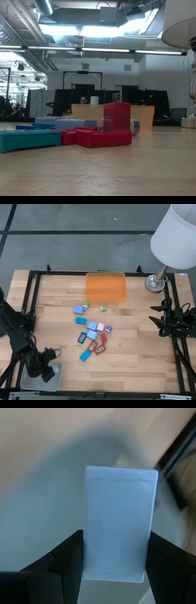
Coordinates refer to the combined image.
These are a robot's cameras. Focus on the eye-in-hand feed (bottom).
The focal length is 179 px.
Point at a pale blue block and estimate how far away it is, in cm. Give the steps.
Pixel: (118, 515)
Opposite edges: (115, 580), (121, 468)
Apparent span = √((121 - 115)² + (580 - 468)²) = 112 px
Real span ≈ 5.9 cm
Depth = focal length × real span / apparent span = 179 × 5.9 / 112 = 9.4 cm
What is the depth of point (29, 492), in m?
0.156
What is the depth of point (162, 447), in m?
0.222
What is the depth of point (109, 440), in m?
0.179
